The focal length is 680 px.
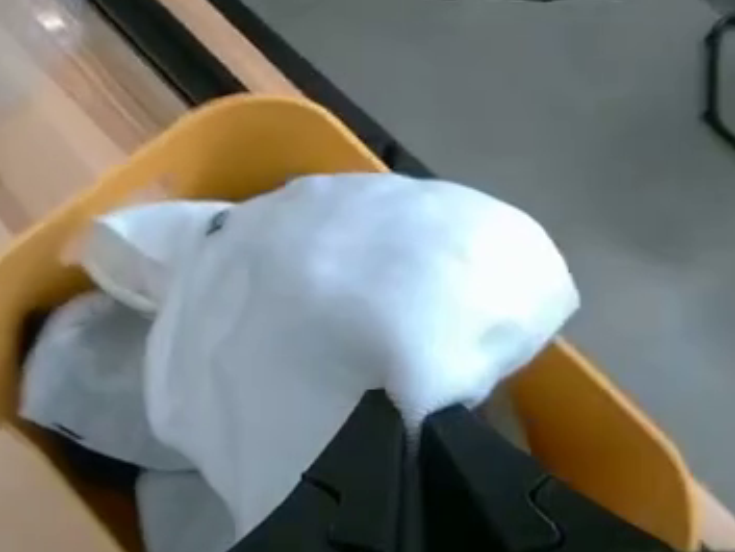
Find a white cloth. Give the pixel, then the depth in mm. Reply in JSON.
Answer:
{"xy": [336, 309], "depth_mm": 113}

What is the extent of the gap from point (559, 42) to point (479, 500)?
4.592 ft

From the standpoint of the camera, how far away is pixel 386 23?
1.307 m

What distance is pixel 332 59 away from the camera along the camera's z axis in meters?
1.265

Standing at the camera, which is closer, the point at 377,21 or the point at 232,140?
the point at 232,140

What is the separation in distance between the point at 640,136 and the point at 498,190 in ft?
0.999

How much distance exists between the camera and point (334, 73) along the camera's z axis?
125.5 centimetres

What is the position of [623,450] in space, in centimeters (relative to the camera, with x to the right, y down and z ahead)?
(7.6, 5.2, 20.1)

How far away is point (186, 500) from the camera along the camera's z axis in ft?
0.588

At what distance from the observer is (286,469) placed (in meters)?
0.115

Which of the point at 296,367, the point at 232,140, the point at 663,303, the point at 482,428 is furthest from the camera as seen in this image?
the point at 663,303

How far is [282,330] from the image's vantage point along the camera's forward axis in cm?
12.1

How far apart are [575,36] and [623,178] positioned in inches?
12.31

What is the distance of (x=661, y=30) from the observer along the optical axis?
1.372m

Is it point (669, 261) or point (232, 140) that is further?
point (669, 261)

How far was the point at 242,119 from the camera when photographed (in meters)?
0.224

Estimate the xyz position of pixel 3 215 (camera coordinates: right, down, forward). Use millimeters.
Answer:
(-155, -26, 281)

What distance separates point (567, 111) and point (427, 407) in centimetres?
128.1
